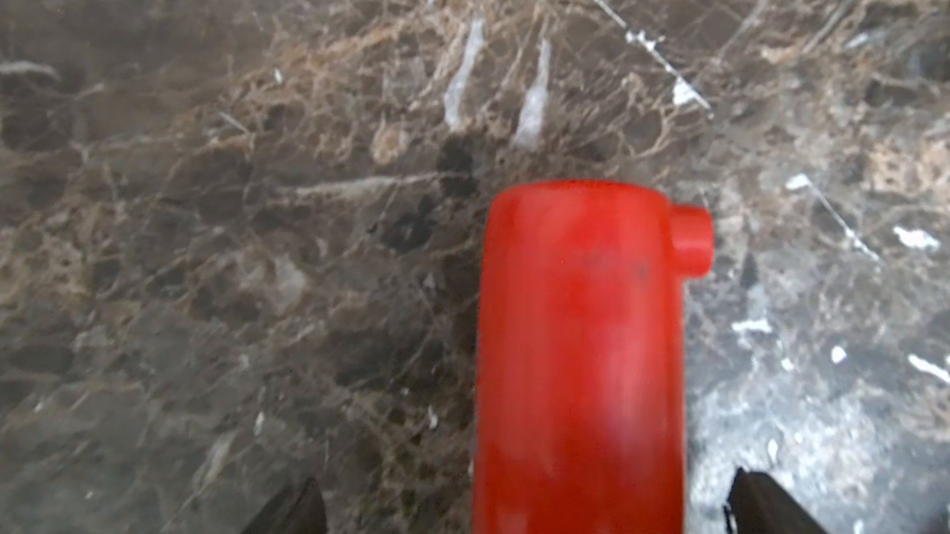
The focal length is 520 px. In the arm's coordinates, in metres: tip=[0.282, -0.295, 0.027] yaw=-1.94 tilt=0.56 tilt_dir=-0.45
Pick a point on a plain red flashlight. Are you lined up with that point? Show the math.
Plain red flashlight: at (580, 374)
Where the gripper would land: (526, 504)
Gap right in the picture: about 0.008 m
Gap up in the picture: about 0.027 m
Picture right, in the arm's axes = (cos(yaw), sin(yaw)) = (cos(-1.94), sin(-1.94)) = (-0.361, -0.933)
Picture up, in the arm's axes = (-sin(yaw), cos(yaw)) = (0.933, -0.361)
Move = gap right * picture right + gap up * picture up = 0.008 * (-0.361, -0.933) + 0.027 * (0.933, -0.361) = (0.022, -0.017) m
Target = tip + move = (0.282, -0.295) + (0.022, -0.017) = (0.304, -0.312) m
Distance to move = sqrt(0.022^2 + (-0.017)^2) = 0.028 m
Lined up (within 0.02 m)? 0.028 >= 0.02, so no
